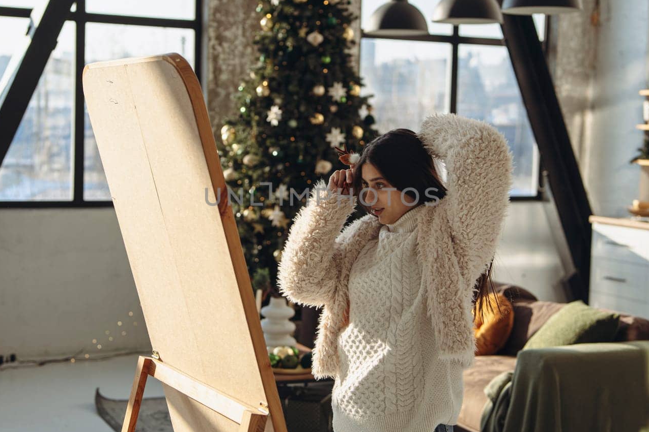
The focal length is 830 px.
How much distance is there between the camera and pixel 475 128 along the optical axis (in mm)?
1747

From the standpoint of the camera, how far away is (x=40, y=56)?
475 cm

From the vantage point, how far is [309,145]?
5.26 meters

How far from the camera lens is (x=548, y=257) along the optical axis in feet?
24.5

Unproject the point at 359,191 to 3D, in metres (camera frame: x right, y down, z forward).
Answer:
(0.08, -0.06, 1.94)

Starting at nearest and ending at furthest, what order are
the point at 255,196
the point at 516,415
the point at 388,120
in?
1. the point at 516,415
2. the point at 255,196
3. the point at 388,120

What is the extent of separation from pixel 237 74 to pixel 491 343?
2.86 meters

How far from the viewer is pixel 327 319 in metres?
1.98

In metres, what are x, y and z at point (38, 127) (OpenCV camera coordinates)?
(-2.04, -0.63, 5.90)

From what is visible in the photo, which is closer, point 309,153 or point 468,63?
point 309,153

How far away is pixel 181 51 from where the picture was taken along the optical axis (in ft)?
20.6

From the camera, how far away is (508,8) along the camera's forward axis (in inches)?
169

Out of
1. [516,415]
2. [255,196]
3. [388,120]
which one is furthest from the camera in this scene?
[388,120]

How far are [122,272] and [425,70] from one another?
3.06 meters

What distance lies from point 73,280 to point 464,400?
3.19m

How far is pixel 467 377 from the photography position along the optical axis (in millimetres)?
4033

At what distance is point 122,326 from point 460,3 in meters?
3.35

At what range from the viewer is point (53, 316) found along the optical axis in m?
5.85

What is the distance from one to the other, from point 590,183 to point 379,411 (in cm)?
617

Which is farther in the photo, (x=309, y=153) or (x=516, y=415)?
(x=309, y=153)

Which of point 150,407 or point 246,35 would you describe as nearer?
point 150,407

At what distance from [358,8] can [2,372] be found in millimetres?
3742

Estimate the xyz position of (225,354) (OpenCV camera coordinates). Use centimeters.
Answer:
(-21, 29, 176)
